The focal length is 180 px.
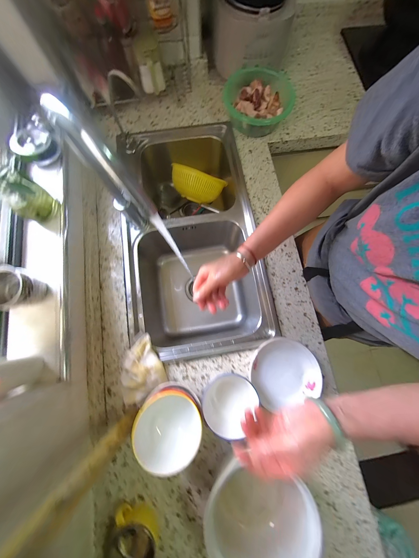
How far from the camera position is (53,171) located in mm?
473

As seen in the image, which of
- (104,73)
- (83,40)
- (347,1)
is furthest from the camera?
(347,1)

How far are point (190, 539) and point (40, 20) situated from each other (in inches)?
49.02

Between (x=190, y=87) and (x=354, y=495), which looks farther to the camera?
(x=190, y=87)

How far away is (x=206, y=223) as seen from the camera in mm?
577

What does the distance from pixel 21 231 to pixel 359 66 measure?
126.9 cm

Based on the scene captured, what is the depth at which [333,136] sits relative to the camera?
0.640 meters

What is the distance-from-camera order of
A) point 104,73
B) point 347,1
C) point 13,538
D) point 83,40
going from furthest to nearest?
point 347,1, point 104,73, point 83,40, point 13,538

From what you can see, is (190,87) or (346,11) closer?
(190,87)

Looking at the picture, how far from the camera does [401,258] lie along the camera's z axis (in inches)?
8.01

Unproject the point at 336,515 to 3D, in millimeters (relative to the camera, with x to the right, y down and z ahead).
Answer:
(285, 533, 405)

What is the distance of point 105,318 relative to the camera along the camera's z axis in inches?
19.31

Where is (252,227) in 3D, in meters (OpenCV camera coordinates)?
(0.129, -0.155, 0.542)

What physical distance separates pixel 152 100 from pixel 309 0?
0.768 meters

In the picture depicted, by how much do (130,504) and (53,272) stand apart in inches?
21.80

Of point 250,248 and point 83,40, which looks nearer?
point 250,248

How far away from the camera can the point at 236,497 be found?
415 mm

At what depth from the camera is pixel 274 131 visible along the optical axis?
0.622 m

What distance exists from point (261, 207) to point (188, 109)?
456 millimetres

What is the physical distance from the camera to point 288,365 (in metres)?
0.458

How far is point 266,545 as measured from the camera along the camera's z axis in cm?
36.7

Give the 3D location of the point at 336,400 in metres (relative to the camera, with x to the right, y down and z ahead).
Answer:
(0.198, 0.189, 0.280)

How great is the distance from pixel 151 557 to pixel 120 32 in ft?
4.087
